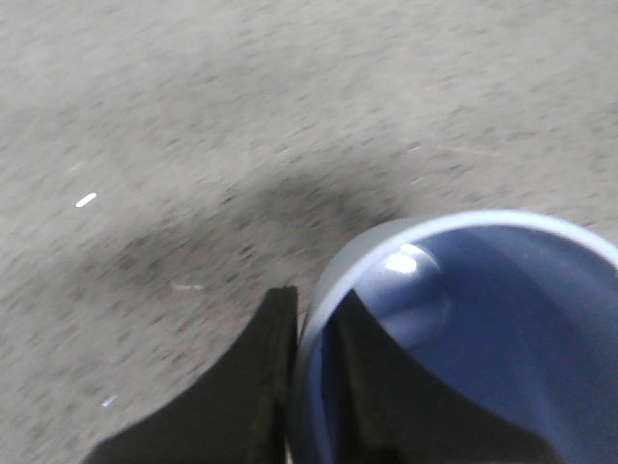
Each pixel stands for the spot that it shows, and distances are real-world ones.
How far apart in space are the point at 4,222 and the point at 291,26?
0.495 ft

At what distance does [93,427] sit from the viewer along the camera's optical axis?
188mm

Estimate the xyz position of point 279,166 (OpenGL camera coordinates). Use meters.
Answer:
(-0.014, 0.020, -0.215)

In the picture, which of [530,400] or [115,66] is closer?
[530,400]

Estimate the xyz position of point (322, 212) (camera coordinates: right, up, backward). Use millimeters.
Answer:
(6, -1, -215)

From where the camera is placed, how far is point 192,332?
19.9cm

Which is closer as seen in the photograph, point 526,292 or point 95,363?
point 526,292

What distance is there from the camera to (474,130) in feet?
0.761

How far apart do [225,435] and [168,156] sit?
0.165 metres

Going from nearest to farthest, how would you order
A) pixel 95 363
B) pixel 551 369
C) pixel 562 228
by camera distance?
1. pixel 562 228
2. pixel 551 369
3. pixel 95 363

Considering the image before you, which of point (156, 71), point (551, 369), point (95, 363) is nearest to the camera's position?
point (551, 369)

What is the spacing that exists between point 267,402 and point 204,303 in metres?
0.139

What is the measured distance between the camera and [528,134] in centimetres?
23.6

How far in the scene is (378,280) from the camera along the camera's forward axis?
0.188 meters

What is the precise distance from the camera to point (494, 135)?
0.233m

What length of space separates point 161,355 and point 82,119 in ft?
0.346

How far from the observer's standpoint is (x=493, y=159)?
231 mm

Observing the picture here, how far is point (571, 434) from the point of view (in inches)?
4.79

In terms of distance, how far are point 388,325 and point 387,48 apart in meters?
0.132

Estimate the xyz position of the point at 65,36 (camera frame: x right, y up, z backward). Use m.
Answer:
(-0.107, 0.076, -0.208)

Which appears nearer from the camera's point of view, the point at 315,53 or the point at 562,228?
the point at 562,228

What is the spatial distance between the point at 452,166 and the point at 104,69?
16.4 cm

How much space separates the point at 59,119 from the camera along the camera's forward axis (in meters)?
0.203
